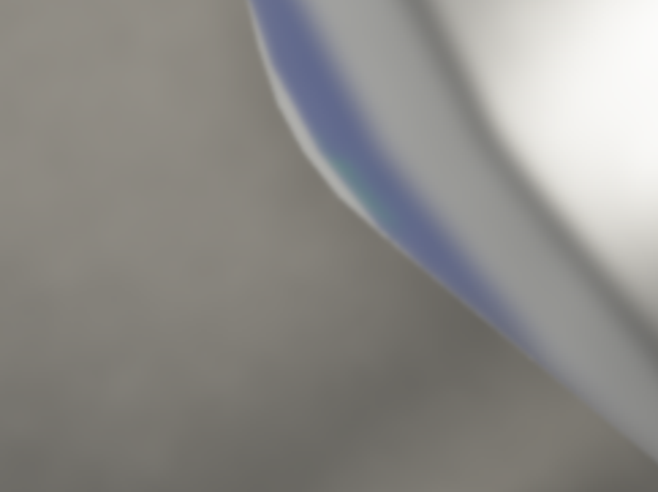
The surface at (x=243, y=50) and the can @ (x=607, y=91): distance?
(a) 0.12 m (b) 0.20 m
(a)
Depth of the can @ (x=607, y=91) from the viewer? Round it.
0.01 m.
Quick one: depth of the surface at (x=474, y=316)?
(a) 0.13 m (b) 0.09 m
(a)
